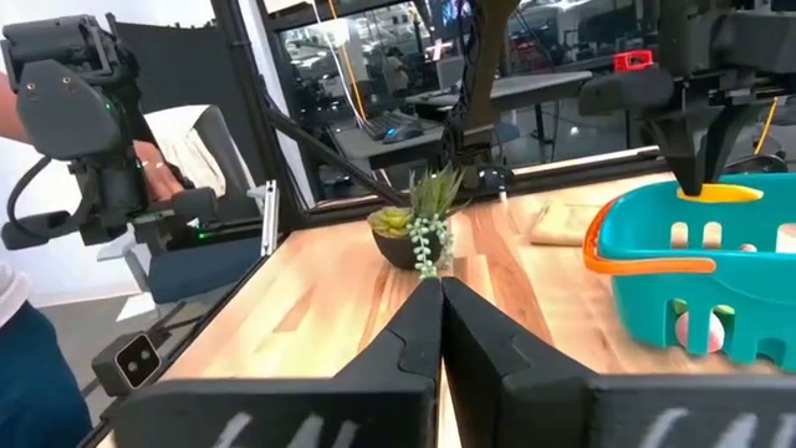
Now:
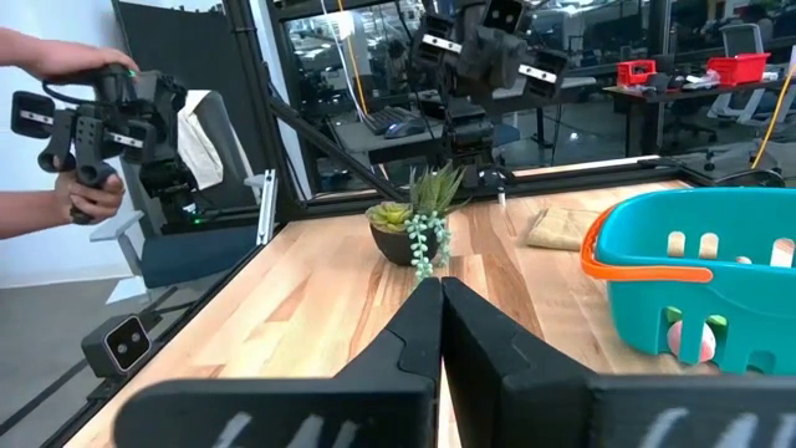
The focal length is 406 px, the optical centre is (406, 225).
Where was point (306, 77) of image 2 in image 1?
[304, 86]
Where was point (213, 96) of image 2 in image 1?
[212, 110]
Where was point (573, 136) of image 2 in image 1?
[574, 130]
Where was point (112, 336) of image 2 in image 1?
[122, 355]
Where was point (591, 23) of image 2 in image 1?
[585, 16]
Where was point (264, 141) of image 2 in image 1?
[264, 152]
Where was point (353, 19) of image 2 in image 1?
[348, 26]
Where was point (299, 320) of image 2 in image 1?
[306, 329]
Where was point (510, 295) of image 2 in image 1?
[515, 294]
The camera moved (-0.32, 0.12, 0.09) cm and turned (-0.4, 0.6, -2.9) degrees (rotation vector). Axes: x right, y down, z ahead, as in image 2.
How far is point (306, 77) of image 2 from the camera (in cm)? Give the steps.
Match in image 1: (304, 86)
Lens distortion: small
With the camera's turn undone = (304, 86) rotated by (0.4, -0.6, 2.9) degrees = (306, 77)
Parallax in x = 306 - 306 = 0 px, too small to triangulate
Estimated depth ≈ 389.8 cm
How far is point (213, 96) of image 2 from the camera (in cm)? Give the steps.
Match in image 1: (212, 110)
Lens distortion: small
With the camera's turn undone = (212, 110) rotated by (0.4, -0.6, 2.9) degrees = (213, 96)
Parallax in x = 213 - 213 = 0 px, too small to triangulate
Estimated depth ≈ 189.8 cm
